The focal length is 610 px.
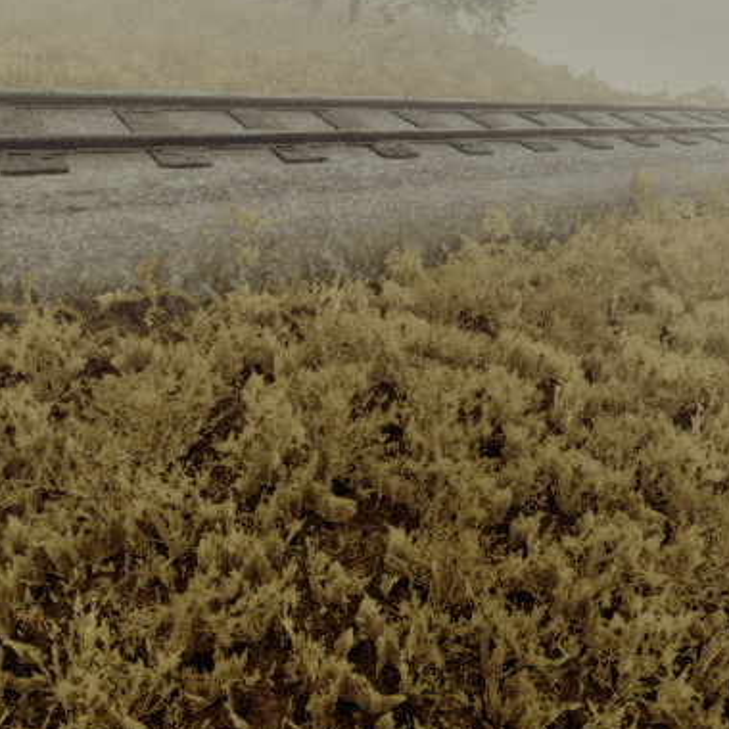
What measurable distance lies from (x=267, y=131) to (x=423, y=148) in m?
2.28

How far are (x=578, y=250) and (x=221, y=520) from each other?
5440 mm

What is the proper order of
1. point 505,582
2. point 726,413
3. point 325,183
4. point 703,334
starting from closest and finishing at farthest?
point 505,582 → point 726,413 → point 703,334 → point 325,183

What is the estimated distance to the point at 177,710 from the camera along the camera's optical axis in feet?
9.59

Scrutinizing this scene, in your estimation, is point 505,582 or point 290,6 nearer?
point 505,582

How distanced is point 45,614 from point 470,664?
7.32 ft

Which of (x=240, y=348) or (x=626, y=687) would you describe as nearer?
(x=626, y=687)

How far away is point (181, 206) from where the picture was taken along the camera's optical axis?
6392mm

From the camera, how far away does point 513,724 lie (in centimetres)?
309

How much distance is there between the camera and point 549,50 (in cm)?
2676

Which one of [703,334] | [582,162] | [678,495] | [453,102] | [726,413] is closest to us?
[678,495]

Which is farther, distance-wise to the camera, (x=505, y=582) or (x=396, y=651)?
(x=505, y=582)

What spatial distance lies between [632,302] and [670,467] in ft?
10.2

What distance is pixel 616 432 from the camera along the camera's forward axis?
422cm

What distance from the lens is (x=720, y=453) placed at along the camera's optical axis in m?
4.62

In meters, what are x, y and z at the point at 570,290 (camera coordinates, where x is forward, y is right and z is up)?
(5.57, 1.97, 0.71)

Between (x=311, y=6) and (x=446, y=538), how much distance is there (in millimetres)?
19270

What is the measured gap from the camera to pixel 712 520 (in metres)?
3.60

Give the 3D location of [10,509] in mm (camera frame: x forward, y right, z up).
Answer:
(3865, -1974, -804)

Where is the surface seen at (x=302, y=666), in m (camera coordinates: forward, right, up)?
(3.20, -0.28, -1.48)

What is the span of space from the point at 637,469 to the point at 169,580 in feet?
10.5

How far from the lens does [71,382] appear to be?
180 inches

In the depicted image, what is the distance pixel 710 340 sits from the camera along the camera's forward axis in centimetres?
601
